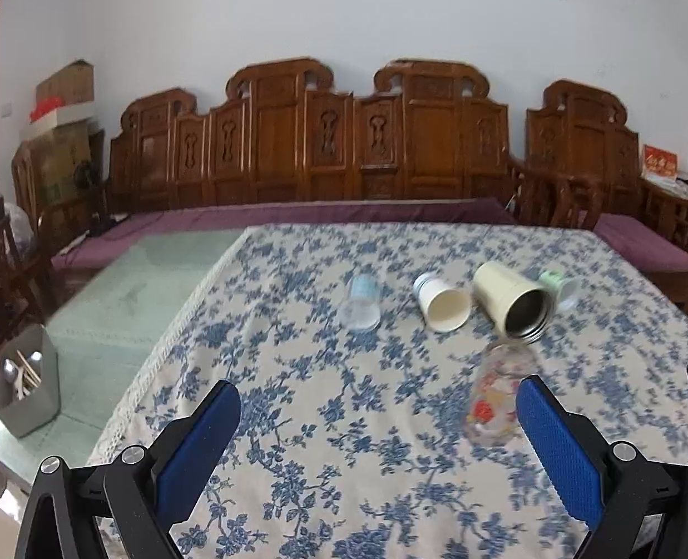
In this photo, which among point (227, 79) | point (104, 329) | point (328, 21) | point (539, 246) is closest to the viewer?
point (104, 329)

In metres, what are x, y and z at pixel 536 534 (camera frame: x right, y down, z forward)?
(0.166, 0.231, 0.206)

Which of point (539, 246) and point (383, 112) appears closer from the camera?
point (539, 246)

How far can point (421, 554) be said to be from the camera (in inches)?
8.46

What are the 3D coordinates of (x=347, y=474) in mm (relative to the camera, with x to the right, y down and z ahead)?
(-1, 191, 298)

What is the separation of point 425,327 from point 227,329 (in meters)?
0.308

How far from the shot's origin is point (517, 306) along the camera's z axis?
0.473 metres

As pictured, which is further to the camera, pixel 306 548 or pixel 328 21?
pixel 328 21

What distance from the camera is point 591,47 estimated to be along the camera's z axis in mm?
1089

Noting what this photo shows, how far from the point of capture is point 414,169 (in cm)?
142.9

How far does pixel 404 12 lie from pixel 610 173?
50.44 inches

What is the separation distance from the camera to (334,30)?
1280 millimetres

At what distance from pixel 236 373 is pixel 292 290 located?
0.702 feet

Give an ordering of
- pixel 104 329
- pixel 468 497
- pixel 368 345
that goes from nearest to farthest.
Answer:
1. pixel 468 497
2. pixel 368 345
3. pixel 104 329

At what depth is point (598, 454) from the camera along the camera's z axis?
0.059 meters

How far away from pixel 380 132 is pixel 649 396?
1.394m

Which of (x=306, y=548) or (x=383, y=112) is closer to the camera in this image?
(x=306, y=548)

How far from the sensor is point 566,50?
3.734 feet

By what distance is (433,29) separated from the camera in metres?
1.225

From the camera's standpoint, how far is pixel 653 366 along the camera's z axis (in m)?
0.350

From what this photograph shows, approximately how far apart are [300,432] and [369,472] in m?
0.090

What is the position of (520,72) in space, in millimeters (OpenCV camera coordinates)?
(805, -997, 1242)

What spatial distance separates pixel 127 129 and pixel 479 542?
2159 millimetres
